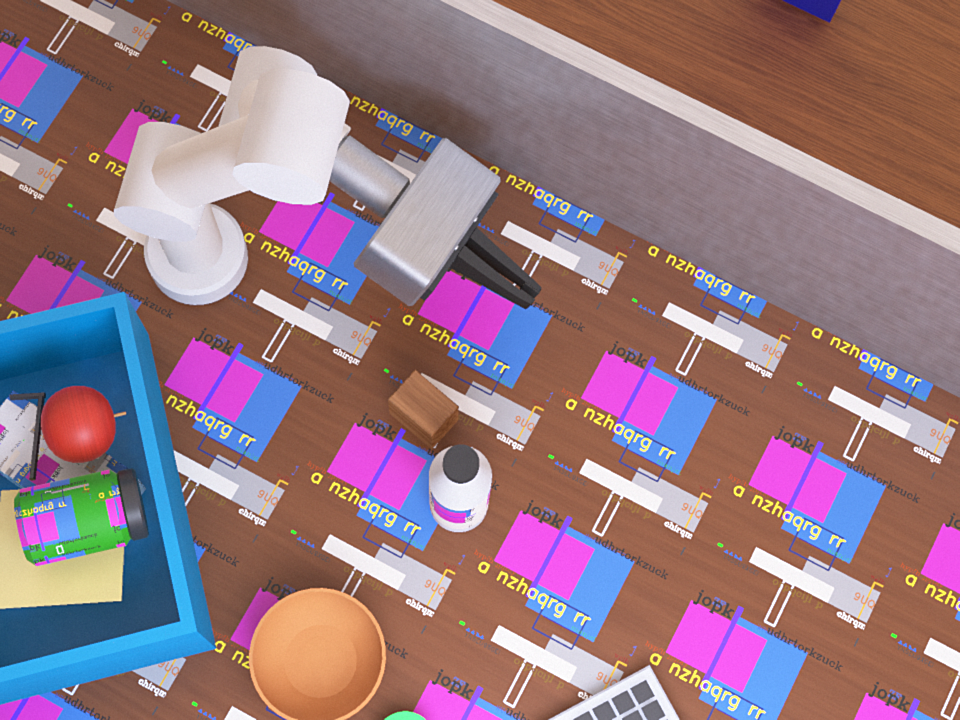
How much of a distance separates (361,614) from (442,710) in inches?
4.34

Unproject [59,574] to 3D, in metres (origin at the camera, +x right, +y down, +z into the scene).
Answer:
(-0.351, 0.179, 1.345)

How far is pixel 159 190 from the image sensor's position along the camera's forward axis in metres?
1.31

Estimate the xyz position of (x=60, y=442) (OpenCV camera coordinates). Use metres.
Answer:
(-0.347, 0.068, 1.334)

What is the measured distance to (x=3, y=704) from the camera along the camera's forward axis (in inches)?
55.20

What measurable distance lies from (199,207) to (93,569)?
31.5 cm

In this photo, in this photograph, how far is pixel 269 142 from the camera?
45.80 inches

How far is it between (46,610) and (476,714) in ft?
1.28

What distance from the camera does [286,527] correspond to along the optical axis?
145.3cm

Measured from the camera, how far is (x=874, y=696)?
1.42m

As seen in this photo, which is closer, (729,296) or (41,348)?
(41,348)

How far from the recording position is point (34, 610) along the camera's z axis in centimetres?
142.3

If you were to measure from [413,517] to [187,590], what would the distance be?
233 millimetres

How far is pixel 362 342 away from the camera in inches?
59.24

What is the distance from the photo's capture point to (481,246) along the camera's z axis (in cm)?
141.5

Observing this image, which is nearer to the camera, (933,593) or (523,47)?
(523,47)

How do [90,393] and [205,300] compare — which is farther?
[205,300]

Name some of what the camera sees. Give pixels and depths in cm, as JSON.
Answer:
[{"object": "bowl", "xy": [317, 656], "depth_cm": 141.6}, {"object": "jar", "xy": [80, 516], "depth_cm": 130.3}]
